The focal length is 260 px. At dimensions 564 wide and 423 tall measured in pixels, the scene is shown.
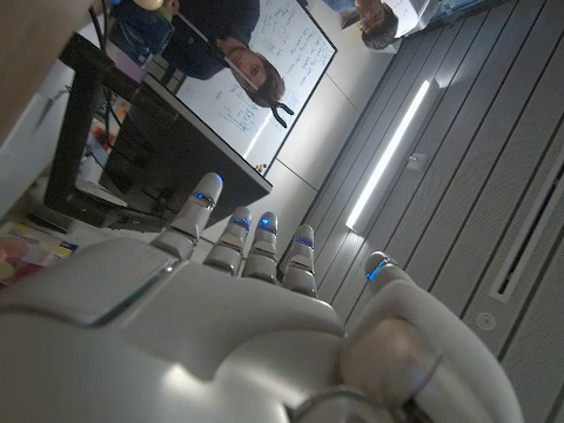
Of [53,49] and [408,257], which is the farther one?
[408,257]

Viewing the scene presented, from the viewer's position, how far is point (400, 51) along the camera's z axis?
2492mm

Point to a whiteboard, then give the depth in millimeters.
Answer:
(282, 59), 1948 millimeters

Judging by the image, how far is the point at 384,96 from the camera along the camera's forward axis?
2384 mm

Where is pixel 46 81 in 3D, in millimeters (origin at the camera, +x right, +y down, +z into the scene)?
(-327, -168, 414)

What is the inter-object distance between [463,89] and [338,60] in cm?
108.2

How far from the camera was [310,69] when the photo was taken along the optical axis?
6.704 ft

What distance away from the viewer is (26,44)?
30.2 centimetres

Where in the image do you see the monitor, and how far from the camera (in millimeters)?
[165, 140], 689 millimeters

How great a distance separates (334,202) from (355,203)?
0.425m

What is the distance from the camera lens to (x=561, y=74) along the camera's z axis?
122.0cm

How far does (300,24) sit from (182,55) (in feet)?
3.465

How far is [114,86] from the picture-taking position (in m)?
0.456

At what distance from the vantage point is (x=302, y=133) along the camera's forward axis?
2.356 meters

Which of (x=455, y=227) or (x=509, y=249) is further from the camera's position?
(x=455, y=227)

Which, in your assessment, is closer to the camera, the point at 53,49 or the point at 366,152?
the point at 53,49

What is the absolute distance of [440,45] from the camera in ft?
6.781

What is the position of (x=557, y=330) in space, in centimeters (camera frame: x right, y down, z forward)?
(103.5, 41.4, 85.1)

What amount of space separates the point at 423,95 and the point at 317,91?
0.891m
